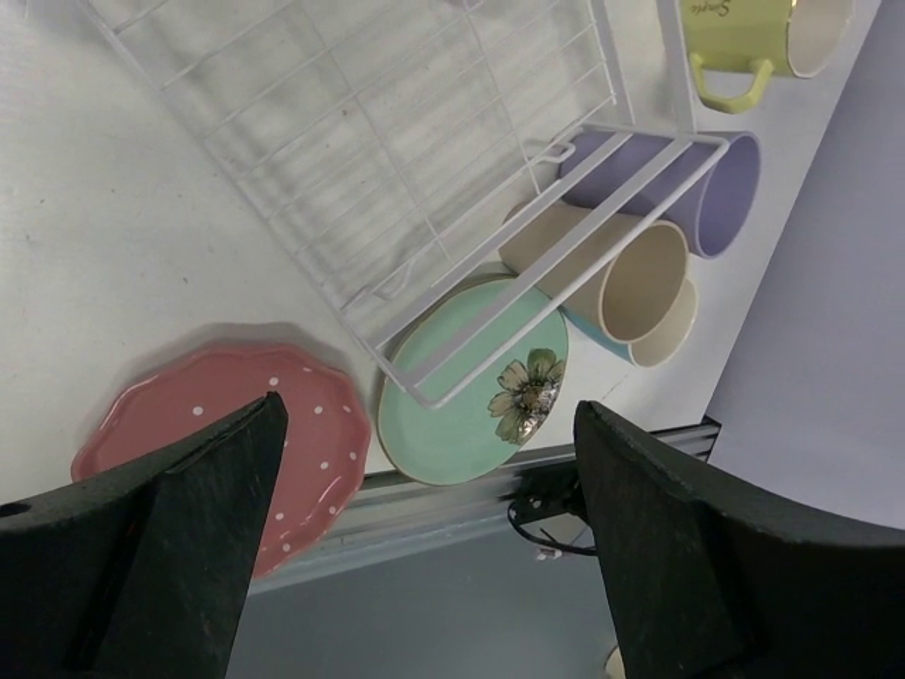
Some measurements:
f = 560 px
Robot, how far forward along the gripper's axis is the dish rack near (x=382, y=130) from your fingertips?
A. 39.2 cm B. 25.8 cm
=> B. 25.8 cm
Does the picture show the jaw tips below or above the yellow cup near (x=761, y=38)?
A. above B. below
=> B. below
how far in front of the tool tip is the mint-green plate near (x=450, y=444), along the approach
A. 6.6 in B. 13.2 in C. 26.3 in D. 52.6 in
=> A. 6.6 in
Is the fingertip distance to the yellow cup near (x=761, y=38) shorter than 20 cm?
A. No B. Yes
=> A. No
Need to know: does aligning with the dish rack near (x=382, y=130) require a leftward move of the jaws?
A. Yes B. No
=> A. Yes
